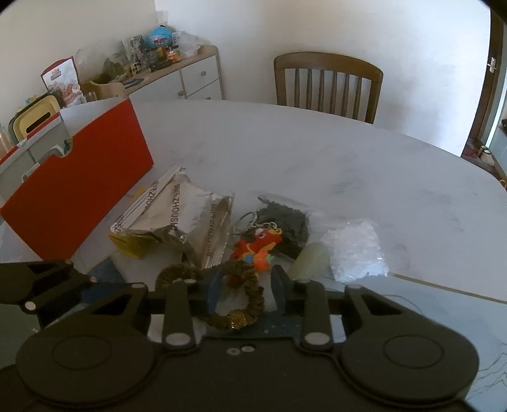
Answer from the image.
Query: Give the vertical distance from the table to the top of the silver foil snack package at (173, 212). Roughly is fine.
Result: Its top is 5 cm up.
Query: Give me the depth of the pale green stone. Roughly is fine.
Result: That's 17 cm.
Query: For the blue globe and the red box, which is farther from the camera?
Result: The blue globe sits farther back.
